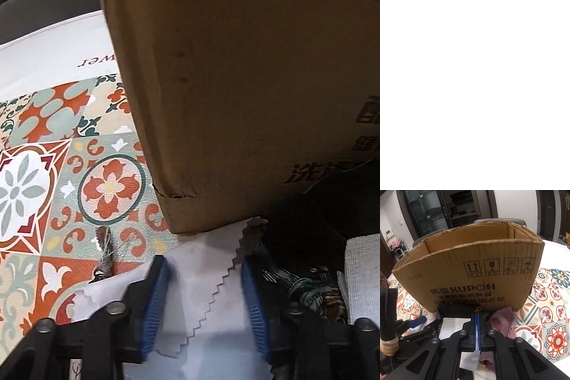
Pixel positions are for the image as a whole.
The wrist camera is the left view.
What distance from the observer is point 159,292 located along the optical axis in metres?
0.095

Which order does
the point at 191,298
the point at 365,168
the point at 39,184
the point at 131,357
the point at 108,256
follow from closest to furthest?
the point at 131,357, the point at 365,168, the point at 191,298, the point at 108,256, the point at 39,184

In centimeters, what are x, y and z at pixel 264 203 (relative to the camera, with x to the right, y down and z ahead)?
(3.3, 0.6, 10.7)

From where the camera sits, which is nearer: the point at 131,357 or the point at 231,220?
the point at 131,357

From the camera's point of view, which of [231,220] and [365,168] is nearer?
[365,168]

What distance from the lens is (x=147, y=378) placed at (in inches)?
3.19

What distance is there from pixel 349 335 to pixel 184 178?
8.2 centimetres

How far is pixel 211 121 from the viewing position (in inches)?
2.45

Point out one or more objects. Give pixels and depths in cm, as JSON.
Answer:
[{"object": "dark patterned cloth", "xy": [307, 285], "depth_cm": 9.1}, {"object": "black cloth", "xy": [347, 217], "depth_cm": 8.6}, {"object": "brown cardboard box", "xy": [287, 89], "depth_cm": 5.3}, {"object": "white zigzag-edged cloth", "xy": [207, 329], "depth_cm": 9.6}]

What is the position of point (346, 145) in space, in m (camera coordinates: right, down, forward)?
(0.055, -0.016, 0.074)

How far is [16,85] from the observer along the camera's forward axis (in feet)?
0.862

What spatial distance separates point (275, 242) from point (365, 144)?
6.0 centimetres

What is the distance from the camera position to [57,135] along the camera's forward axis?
0.195 m

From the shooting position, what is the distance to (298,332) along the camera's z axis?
0.062m

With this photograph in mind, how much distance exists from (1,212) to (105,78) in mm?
169

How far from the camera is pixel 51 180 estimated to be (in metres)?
0.169

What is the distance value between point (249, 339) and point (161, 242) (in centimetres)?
7.3

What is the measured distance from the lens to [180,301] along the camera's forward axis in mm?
104
